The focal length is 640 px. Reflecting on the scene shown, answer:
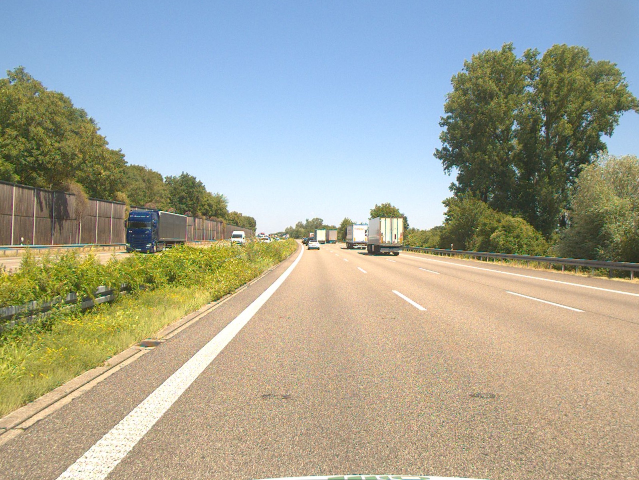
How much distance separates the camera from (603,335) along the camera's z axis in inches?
426

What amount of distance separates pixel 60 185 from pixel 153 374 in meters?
65.2

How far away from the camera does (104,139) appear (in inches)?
3092

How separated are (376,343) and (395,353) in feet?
2.72

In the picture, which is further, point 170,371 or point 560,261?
point 560,261

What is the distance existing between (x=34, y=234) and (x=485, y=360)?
54.7 meters

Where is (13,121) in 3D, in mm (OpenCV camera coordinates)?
(-24154, -8890, 51972)

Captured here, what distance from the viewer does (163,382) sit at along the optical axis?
7.12 m

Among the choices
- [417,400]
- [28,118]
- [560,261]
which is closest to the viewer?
[417,400]

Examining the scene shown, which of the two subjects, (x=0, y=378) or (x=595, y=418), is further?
(x=0, y=378)

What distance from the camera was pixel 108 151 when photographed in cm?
7827

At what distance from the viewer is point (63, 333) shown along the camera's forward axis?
28.5 feet

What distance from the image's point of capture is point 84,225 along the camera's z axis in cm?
6960

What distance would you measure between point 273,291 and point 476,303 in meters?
6.56

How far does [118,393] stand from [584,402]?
15.3 feet

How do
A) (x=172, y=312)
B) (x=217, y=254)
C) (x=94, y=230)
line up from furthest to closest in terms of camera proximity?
1. (x=94, y=230)
2. (x=217, y=254)
3. (x=172, y=312)

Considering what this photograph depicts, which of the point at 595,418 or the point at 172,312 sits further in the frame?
the point at 172,312

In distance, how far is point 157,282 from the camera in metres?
14.7

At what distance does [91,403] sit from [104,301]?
5.15m

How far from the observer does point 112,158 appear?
7708 cm

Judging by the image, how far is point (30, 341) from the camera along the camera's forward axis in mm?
7955

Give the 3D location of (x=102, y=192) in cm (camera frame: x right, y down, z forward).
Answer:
(-2510, -524, 7570)

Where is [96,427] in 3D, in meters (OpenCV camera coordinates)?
(-1.86, 1.49, 5.46)
